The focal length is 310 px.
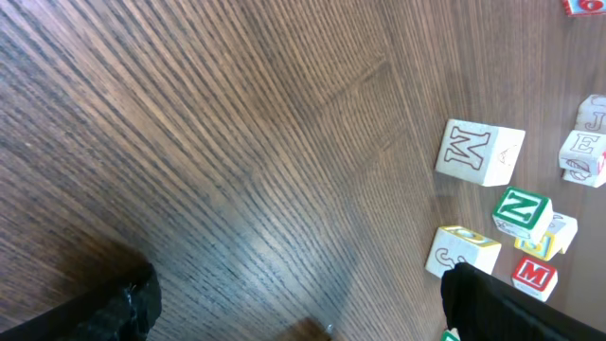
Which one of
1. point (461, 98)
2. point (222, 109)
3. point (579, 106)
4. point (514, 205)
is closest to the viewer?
point (222, 109)

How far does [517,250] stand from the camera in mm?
317

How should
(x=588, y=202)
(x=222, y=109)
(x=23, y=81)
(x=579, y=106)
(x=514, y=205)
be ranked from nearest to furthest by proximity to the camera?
(x=23, y=81)
(x=222, y=109)
(x=514, y=205)
(x=579, y=106)
(x=588, y=202)

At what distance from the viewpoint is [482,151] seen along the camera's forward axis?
15.4 centimetres

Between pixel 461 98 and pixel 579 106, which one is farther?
pixel 579 106

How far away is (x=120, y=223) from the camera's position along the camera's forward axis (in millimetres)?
88

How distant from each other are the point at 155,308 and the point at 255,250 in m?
0.04

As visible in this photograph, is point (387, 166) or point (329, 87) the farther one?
point (387, 166)

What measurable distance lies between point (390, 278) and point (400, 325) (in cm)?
5.1

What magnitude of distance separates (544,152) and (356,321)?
9.48 inches

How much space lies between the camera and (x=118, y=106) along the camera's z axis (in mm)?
80

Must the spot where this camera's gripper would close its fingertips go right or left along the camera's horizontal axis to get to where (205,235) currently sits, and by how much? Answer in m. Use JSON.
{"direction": "left", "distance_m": 0.033}

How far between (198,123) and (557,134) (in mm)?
332

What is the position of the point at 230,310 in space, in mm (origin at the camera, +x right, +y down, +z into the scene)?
(-29, 55, 121)

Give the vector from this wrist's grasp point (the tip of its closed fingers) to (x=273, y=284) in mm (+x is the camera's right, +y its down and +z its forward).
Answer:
(-12, 14, 35)

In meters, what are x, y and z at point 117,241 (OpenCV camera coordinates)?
(-0.054, 0.020, 0.089)

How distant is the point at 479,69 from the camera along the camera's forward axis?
17.4 centimetres

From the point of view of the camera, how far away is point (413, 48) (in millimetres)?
138

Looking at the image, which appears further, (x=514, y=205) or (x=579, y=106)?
(x=579, y=106)

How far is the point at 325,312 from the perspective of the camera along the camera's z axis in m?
0.16

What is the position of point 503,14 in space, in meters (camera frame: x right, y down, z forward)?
(0.113, -0.089, 0.173)

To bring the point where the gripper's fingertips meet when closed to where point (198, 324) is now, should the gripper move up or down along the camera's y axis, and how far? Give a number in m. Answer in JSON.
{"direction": "down", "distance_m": 0.023}

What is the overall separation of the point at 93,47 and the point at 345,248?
125 mm

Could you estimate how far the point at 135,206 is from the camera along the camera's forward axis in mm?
89

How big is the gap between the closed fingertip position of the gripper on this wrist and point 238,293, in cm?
3.8

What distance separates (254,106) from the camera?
10.2 centimetres

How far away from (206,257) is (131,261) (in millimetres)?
24
